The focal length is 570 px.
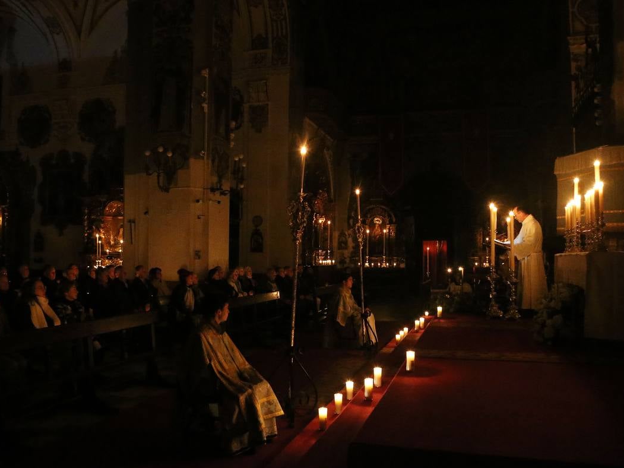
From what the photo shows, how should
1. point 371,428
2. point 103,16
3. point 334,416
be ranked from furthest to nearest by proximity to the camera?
point 103,16
point 334,416
point 371,428

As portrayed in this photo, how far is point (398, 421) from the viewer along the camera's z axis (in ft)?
11.5

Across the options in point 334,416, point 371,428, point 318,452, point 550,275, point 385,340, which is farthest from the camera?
point 550,275

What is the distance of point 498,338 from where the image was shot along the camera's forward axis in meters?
6.49

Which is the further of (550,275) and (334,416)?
(550,275)

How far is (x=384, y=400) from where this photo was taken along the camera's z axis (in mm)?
4034

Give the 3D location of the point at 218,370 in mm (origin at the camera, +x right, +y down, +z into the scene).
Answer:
(-719, 1048, 4348)

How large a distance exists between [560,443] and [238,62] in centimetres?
1551

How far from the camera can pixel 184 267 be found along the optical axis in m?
11.2

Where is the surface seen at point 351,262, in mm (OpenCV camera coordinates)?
(1496, 1077, 21669)

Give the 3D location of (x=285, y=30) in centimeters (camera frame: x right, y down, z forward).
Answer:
(-76, -581, 1612)

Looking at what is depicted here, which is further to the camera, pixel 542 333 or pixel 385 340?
pixel 385 340

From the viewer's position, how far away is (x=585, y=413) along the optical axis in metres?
3.57

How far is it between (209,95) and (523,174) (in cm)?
1365

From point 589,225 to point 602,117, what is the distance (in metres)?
2.69

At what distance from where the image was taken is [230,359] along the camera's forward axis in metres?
4.55

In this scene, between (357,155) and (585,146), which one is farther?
(357,155)

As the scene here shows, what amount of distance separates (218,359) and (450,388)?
1.79 meters

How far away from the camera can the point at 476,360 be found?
210 inches

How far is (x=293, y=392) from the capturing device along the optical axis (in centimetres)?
564

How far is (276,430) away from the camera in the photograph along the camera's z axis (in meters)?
4.69

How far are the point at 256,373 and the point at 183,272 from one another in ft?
14.4

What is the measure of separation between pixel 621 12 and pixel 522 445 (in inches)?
279
